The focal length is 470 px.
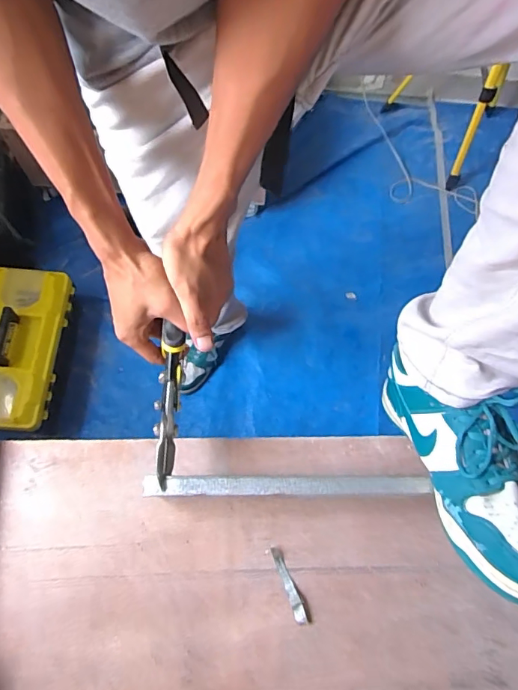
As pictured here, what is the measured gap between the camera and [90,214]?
1.333ft

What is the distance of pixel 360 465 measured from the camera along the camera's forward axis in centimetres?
50.7

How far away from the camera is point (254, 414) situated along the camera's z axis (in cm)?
125.2

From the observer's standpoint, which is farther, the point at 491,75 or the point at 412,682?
the point at 491,75

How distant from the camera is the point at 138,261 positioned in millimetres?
426

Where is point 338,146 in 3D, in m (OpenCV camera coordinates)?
(0.268, -0.668, 1.571)

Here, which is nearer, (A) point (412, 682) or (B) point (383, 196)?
(A) point (412, 682)

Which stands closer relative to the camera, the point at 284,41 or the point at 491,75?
the point at 284,41

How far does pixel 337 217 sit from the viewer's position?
4.949ft

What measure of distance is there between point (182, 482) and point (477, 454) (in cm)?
27.2

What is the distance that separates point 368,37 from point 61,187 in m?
0.27

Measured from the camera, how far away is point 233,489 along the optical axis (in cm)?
45.1

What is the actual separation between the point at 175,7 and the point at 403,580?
0.52 m

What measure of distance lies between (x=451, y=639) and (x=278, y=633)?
0.553 feet

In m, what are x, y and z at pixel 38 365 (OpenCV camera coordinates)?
(-0.521, 0.049, 1.105)

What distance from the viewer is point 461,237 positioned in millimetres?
1479

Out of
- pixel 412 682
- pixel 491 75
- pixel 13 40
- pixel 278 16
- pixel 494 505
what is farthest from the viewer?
pixel 491 75

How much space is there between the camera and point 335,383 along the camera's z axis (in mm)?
1298

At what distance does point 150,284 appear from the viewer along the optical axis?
1.404 ft

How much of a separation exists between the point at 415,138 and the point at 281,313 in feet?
2.61

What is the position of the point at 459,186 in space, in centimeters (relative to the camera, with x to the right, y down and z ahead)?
(64.9, -51.3, 151.5)

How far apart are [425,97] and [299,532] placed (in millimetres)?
1715

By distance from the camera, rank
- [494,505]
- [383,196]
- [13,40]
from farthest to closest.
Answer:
[383,196] > [494,505] > [13,40]
